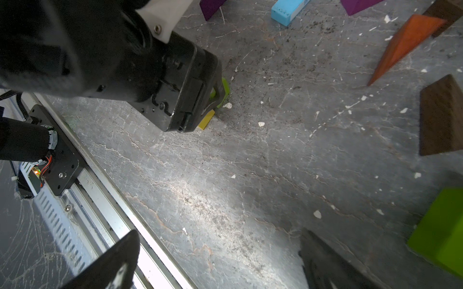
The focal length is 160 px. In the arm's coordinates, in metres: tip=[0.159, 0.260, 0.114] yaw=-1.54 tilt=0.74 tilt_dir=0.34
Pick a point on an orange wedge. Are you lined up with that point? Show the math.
Orange wedge: at (405, 42)
Spot straight below the gripper: (248, 211)
Gap right in the image ≈ 0.159 m
Gap up in the image ≈ 0.151 m
Image right, in the arm's axes = (cos(yaw), sin(yaw)) = (cos(-1.54), sin(-1.54)) = (0.031, -1.000)
Image up, in the arm's axes = (-sin(yaw), cos(yaw)) = (1.000, 0.031)
Move = gap right × image right + gap up × image up = 0.159 × (0.031, -1.000) + 0.151 × (1.000, 0.031) = (0.156, -0.154) m
Target = tip + move = (0.159, 0.260) + (0.156, -0.154) = (0.315, 0.106) m
Distance to move = √(0.156² + (-0.154)²) = 0.219 m
Lined up (within 0.02 m)? 0.219 ≥ 0.02, so no
